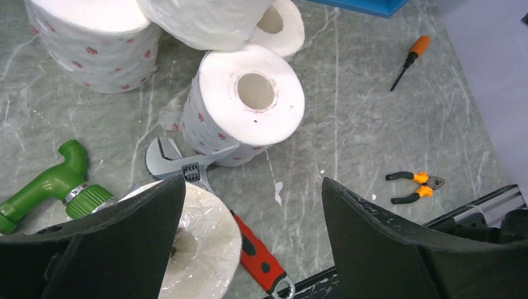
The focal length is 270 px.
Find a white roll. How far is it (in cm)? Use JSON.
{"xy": [98, 34], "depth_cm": 22.2}
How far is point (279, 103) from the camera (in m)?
0.270
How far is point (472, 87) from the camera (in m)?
0.670
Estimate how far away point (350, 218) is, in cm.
10.3
